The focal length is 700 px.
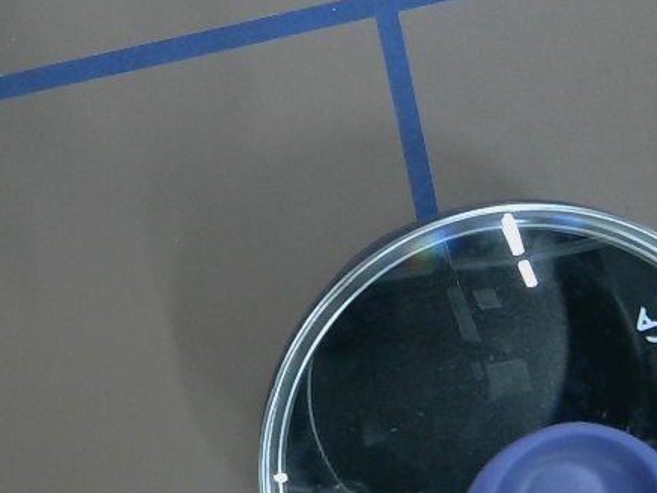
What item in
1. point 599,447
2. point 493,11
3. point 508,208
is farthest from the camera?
point 493,11

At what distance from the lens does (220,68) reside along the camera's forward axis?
0.307 m

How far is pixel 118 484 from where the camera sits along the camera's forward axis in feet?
1.061

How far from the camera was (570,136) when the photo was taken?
1.010 feet

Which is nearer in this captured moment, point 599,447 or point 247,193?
point 599,447

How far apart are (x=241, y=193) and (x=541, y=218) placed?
0.455 feet

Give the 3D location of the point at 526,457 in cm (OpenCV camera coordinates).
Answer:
(5.1, 5.4, 18.0)

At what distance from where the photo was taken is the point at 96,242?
314mm

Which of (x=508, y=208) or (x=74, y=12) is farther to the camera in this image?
(x=74, y=12)

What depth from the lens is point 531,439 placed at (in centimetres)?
18.0

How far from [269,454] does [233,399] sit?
95 mm

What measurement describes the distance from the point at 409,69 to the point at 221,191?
9.9 cm

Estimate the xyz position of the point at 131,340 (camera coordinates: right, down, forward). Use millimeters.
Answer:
(-89, 43, 318)

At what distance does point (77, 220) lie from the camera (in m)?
0.313

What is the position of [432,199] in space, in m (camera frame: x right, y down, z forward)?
(0.046, -0.021, 0.311)

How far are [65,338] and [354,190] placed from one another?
0.147 m

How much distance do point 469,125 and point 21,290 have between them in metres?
0.214

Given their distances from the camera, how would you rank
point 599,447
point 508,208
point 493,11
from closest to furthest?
point 599,447 → point 508,208 → point 493,11

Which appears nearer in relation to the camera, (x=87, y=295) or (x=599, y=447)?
(x=599, y=447)

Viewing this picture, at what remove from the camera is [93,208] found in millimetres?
313

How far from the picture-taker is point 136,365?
0.319m

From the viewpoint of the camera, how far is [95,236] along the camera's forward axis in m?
0.314

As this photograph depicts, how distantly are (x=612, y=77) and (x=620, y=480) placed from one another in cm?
18.8
